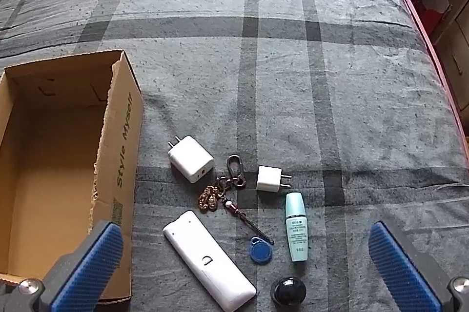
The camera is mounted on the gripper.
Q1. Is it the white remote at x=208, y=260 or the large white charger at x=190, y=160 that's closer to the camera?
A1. The white remote

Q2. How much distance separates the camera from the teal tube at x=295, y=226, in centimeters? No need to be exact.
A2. 35 centimeters

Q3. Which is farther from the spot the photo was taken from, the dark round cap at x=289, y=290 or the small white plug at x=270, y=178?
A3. The small white plug

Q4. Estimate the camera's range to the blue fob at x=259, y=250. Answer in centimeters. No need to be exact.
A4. 35 centimeters

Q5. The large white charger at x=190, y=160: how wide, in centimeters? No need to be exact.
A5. 6 centimeters

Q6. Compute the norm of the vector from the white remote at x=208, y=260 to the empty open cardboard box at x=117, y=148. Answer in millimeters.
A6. 169 millimeters

